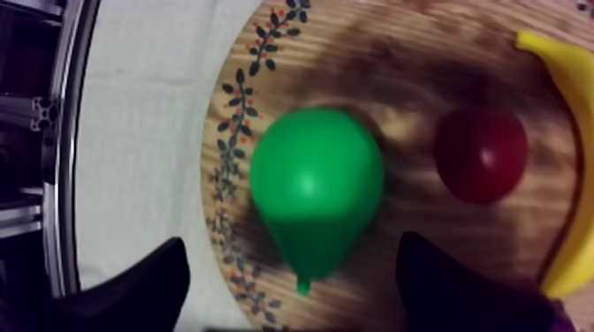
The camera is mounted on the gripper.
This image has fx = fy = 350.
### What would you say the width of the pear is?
About 5.8 cm

